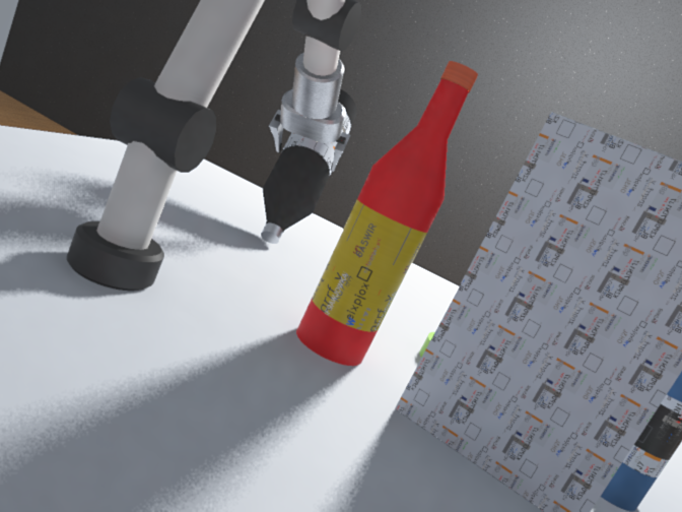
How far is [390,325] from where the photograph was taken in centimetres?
71.8

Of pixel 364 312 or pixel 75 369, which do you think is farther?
pixel 364 312

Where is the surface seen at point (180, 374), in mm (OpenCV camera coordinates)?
(-116, 85, 387)

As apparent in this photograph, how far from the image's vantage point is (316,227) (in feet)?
3.726

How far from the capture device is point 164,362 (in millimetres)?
394

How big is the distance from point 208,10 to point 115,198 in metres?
0.176

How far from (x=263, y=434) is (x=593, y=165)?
316 millimetres

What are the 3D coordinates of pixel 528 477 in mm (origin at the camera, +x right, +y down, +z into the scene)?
(152, 180, 437)

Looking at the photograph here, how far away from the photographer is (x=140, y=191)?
1.497 feet

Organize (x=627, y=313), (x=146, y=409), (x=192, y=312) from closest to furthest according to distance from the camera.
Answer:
(x=146, y=409), (x=627, y=313), (x=192, y=312)

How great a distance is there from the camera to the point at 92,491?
0.851 ft

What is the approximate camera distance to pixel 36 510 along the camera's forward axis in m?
0.237

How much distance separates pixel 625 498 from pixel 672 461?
0.881ft

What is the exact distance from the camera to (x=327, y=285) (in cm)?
52.4

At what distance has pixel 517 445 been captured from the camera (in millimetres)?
441

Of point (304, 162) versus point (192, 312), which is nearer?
point (192, 312)
